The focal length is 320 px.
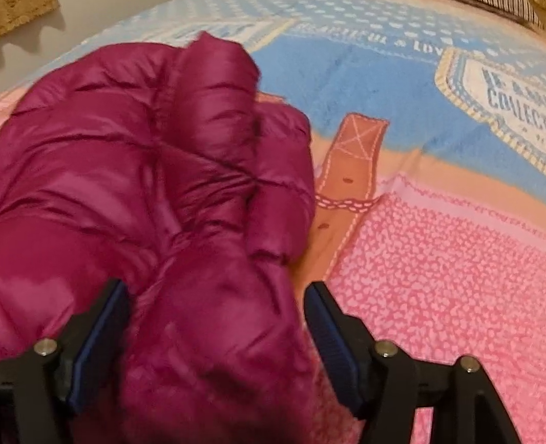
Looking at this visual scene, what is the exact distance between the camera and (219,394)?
0.10 m

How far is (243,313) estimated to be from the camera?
0.11 metres

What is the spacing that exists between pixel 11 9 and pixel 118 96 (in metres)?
1.35

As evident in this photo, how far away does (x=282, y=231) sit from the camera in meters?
0.14

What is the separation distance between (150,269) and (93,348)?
6.8cm

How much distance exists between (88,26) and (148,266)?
5.841 feet

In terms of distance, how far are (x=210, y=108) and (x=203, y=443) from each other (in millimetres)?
146

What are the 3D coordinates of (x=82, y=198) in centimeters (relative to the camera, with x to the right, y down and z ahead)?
(-9.1, -1.1, 13.3)

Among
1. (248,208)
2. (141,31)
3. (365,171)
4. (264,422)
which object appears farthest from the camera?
(141,31)

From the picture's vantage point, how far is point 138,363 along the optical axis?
0.10 meters

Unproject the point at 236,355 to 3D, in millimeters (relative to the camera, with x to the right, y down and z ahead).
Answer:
(-11, 46, 103)

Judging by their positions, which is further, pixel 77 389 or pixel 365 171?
pixel 365 171

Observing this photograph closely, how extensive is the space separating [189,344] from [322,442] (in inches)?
3.02

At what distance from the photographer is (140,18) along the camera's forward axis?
28.69 inches

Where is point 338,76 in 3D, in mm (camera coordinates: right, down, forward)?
(85, -174, 353)

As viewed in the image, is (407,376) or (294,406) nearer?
(407,376)

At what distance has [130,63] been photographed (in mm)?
184

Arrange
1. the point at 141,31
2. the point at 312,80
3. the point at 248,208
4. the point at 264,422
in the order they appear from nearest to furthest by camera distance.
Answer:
the point at 264,422 → the point at 248,208 → the point at 312,80 → the point at 141,31

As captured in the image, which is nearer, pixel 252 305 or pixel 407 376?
pixel 407 376

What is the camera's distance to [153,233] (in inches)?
5.78

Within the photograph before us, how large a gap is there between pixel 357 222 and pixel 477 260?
89 millimetres

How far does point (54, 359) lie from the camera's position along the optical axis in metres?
0.06

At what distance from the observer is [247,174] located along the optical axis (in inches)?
5.98
